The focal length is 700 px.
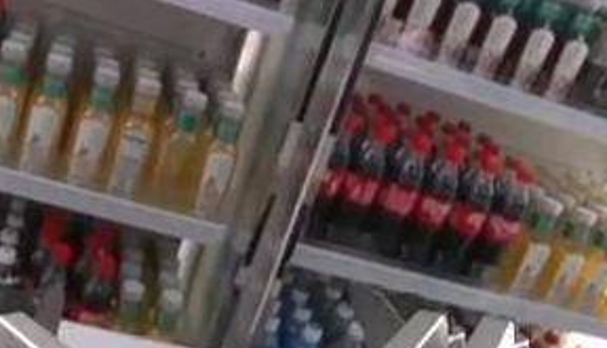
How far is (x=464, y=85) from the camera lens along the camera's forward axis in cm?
122.8

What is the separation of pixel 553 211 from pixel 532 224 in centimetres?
4.2

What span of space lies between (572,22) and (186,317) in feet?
2.80

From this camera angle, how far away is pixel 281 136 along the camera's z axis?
1.06 meters

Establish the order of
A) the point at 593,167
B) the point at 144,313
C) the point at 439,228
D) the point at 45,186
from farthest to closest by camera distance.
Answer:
the point at 593,167 > the point at 439,228 > the point at 144,313 > the point at 45,186

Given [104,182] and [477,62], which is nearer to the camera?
[104,182]

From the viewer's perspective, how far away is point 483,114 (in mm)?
1665

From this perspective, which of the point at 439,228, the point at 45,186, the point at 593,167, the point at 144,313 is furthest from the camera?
the point at 593,167

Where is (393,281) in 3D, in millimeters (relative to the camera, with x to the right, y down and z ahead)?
(149, 186, 1280)

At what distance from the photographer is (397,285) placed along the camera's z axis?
50.57 inches

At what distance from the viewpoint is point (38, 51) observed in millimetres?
1063

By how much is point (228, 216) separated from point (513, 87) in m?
0.55

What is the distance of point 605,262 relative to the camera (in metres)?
1.41

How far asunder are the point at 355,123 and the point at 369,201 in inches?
5.38

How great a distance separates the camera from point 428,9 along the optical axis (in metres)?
1.20

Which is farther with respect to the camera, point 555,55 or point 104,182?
point 555,55

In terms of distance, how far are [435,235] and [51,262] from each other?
2.215 ft

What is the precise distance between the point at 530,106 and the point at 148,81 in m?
0.65

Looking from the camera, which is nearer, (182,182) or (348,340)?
(182,182)

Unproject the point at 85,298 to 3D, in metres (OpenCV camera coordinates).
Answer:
(-0.359, 0.206, 1.116)

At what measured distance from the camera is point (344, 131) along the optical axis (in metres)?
1.19

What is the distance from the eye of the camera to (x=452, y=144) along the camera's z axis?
51.65 inches

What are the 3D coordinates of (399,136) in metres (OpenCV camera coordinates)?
(0.163, -0.069, 1.286)
